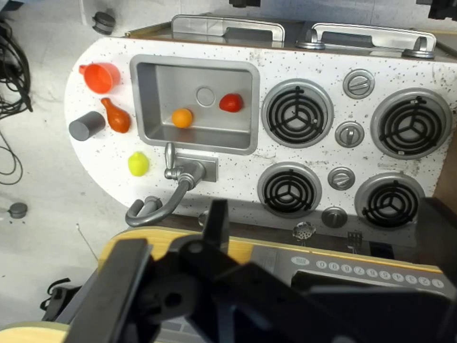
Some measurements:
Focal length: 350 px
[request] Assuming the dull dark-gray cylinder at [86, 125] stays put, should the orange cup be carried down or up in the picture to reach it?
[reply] down
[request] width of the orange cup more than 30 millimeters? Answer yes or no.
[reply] yes
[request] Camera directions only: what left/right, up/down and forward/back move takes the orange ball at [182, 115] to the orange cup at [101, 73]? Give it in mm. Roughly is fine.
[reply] left: 128 millimeters / up: 64 millimeters / back: 81 millimeters
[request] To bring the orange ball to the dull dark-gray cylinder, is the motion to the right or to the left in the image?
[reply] left
